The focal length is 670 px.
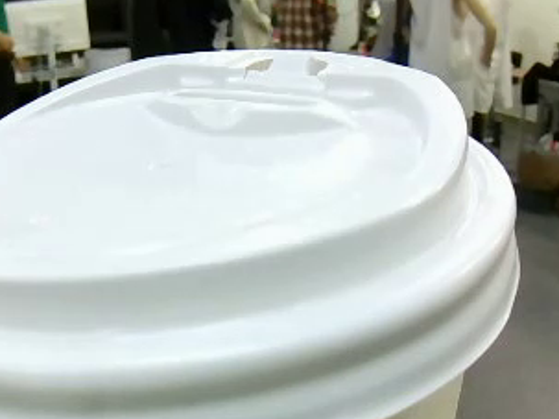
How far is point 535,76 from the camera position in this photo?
14.379 feet

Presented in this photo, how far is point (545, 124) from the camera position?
4412mm

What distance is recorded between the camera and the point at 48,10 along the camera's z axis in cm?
461.1

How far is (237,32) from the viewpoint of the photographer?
5011 mm

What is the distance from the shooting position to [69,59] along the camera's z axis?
16.463 feet

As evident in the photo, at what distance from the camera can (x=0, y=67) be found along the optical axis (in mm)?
3910

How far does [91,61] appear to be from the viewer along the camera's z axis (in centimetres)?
496.6
